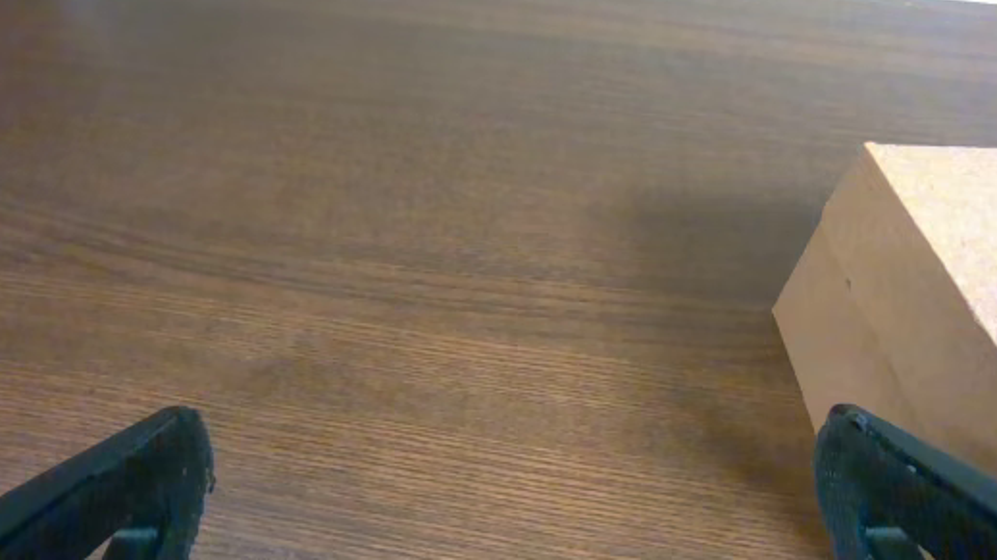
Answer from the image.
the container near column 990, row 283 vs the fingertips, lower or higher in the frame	higher
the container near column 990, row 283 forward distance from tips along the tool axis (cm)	7.9
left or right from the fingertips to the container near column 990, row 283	right
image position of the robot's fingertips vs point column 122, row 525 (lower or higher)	higher
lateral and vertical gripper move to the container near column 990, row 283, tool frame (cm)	right 13.4; down 2.2
